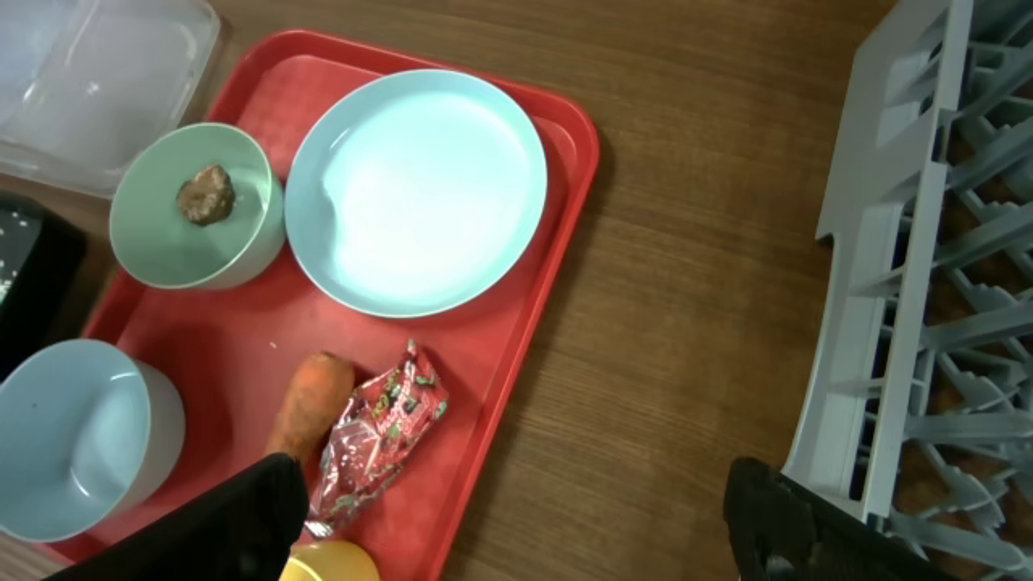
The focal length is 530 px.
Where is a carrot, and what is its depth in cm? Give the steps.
Location: (320, 388)
Edge pixels: (286, 397), (335, 421)
Apparent size = √((335 - 286)² + (421 - 397)²) = 55 px
Real size ≈ 3.3 cm
Depth = focal length × real size / apparent size = 530 × 3.3 / 55 = 31.8 cm
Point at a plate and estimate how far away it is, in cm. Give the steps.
Location: (417, 184)
Edge pixels: (320, 288), (510, 99)
Apparent size = √((510 - 320)² + (288 - 99)²) = 268 px
Real size ≈ 18.5 cm
Depth = focal length × real size / apparent size = 530 × 18.5 / 268 = 36.6 cm
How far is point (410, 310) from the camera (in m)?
0.339
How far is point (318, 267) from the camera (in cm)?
36.1
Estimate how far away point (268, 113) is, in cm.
41.5
